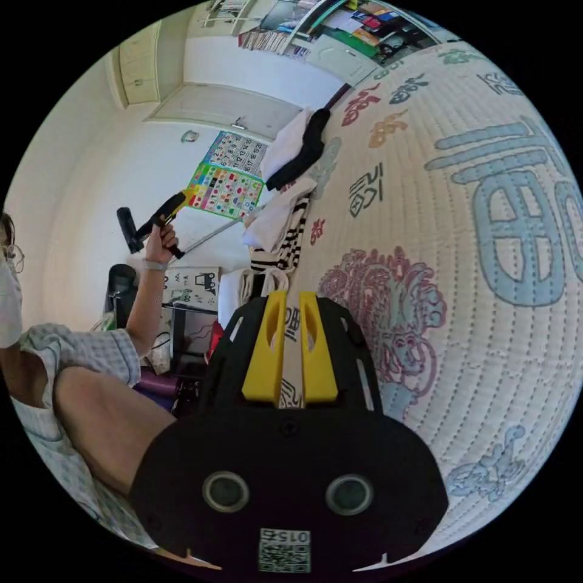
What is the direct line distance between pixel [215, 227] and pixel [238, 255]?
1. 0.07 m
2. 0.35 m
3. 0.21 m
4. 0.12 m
2.
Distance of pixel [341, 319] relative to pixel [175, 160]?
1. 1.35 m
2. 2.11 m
2.
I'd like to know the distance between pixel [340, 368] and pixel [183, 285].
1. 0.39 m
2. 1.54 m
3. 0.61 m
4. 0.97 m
2.
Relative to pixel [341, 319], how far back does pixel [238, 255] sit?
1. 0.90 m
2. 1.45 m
2.
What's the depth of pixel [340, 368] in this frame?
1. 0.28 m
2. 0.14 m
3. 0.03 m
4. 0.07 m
4.
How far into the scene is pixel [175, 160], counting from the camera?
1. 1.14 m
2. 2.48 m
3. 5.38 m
1.
